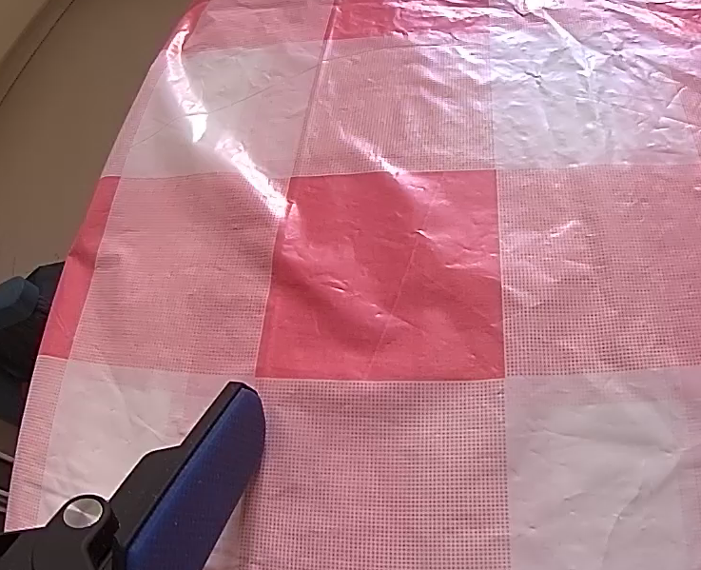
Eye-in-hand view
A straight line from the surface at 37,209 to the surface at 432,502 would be 92.1 cm long.
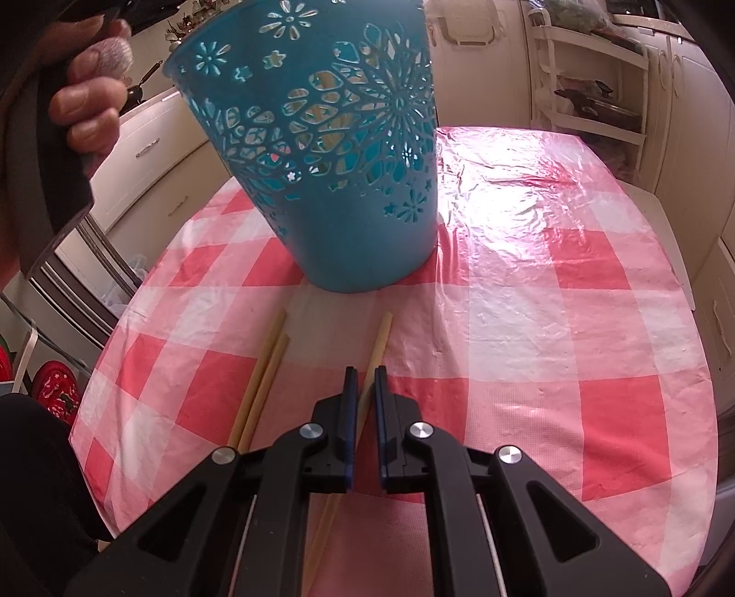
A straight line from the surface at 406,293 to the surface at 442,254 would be 3.6 cm long.
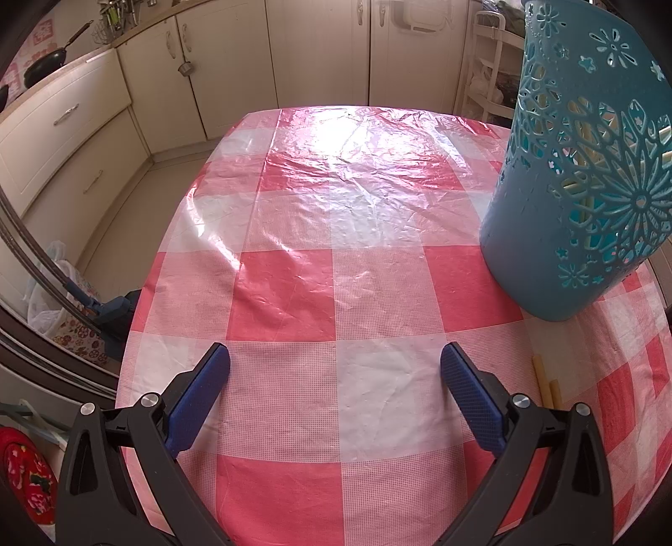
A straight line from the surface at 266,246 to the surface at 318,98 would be 99.0 cm long.
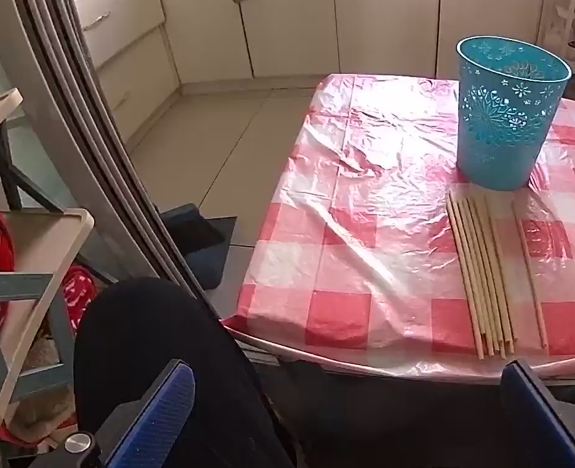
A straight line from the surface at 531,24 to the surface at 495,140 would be 106.1 cm long.
